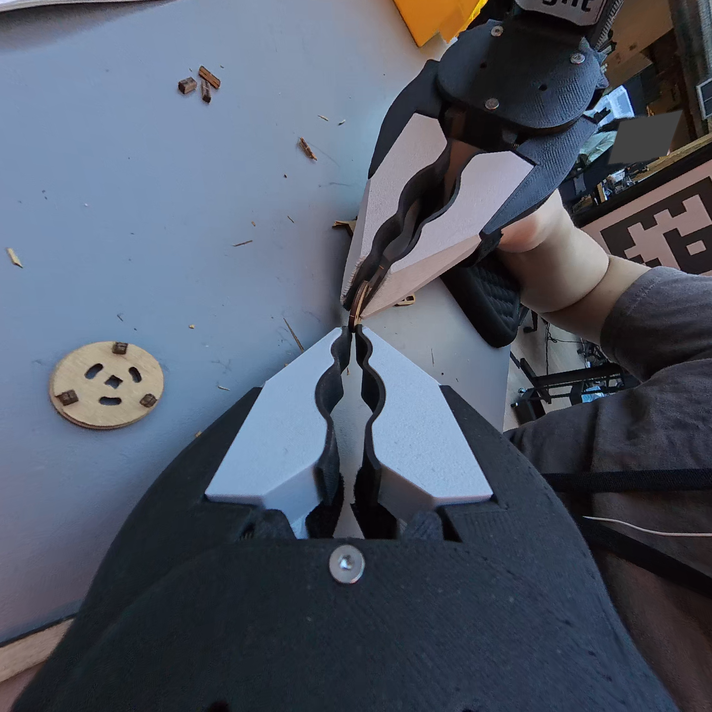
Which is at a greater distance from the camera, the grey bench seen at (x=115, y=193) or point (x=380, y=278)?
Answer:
point (x=380, y=278)
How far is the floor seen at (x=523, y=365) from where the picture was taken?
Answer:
95.3 inches
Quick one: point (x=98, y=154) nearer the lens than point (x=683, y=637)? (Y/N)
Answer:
Y
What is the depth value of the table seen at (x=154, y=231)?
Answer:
4.2 inches
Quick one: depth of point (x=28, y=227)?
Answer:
3.4 inches
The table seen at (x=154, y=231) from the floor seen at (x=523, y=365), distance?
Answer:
107.1 inches
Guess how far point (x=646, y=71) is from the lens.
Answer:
172.3 inches
